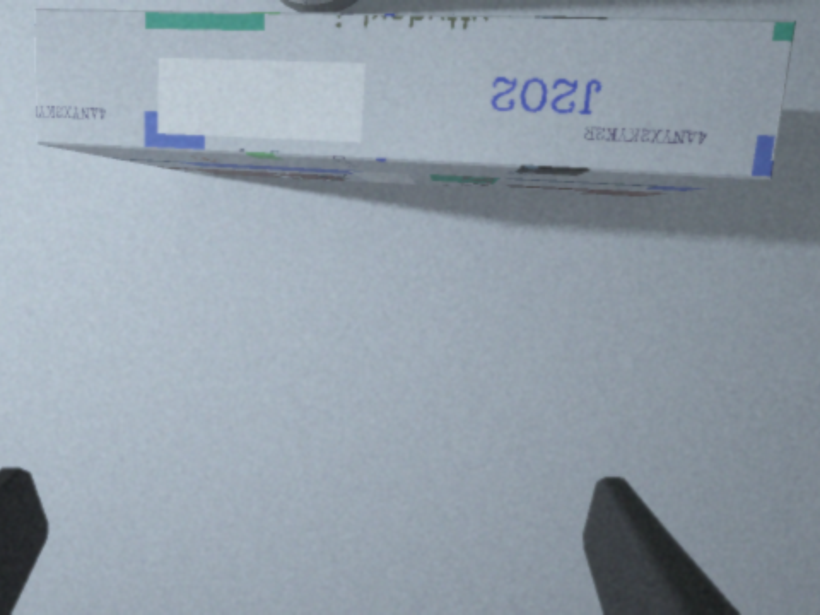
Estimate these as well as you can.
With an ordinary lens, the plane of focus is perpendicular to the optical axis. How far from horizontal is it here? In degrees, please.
9 degrees

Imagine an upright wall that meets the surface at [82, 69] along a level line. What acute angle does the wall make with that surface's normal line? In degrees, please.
0 degrees

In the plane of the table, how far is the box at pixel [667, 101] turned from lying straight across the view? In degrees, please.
4 degrees

